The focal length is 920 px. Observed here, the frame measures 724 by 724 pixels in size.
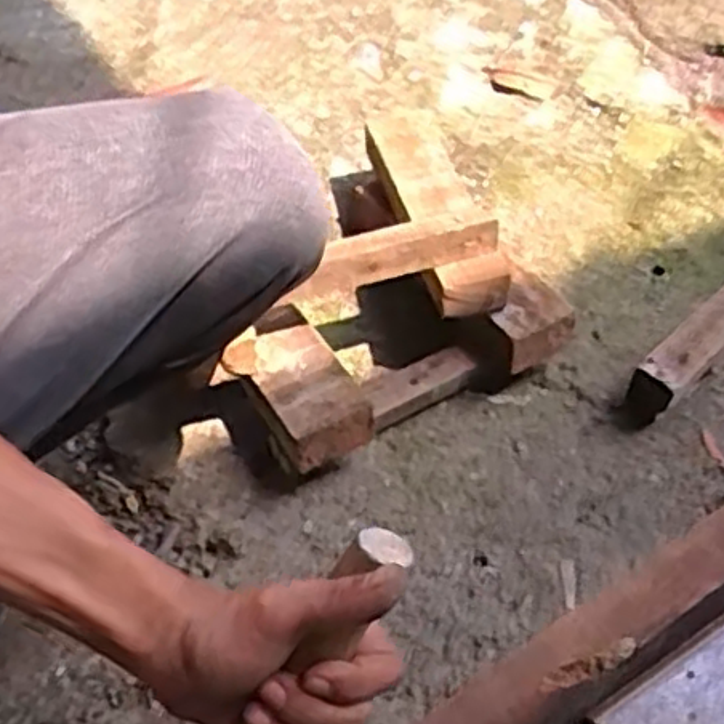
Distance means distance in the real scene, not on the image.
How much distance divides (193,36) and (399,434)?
52.7 cm

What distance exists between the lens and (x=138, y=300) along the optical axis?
1.407 ft

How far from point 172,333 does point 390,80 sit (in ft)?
1.87

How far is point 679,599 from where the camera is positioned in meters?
0.55

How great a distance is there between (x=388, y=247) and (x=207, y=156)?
227 mm

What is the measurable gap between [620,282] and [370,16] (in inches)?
16.89

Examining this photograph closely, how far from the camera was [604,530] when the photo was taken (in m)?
0.66

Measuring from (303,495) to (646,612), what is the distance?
0.25 m

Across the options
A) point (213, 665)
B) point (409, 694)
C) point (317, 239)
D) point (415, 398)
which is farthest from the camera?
point (415, 398)

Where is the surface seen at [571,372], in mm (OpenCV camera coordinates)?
(167, 10, 734)

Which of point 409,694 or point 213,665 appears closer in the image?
point 213,665

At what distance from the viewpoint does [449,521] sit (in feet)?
2.12

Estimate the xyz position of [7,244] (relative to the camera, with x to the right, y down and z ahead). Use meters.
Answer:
(-0.157, -0.051, 0.417)

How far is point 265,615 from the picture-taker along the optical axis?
0.37 m

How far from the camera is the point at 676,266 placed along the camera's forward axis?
2.632 ft

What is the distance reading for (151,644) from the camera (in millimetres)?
386

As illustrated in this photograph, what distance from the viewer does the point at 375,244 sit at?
2.119 ft

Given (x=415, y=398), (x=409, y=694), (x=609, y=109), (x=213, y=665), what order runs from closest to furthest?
1. (x=213, y=665)
2. (x=409, y=694)
3. (x=415, y=398)
4. (x=609, y=109)

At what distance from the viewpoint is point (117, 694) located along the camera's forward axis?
0.58 meters

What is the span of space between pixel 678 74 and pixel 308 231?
697 mm

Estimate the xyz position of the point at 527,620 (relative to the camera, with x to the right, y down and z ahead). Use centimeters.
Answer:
(11.2, 17.5, 60.7)

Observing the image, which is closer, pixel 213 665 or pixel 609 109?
pixel 213 665
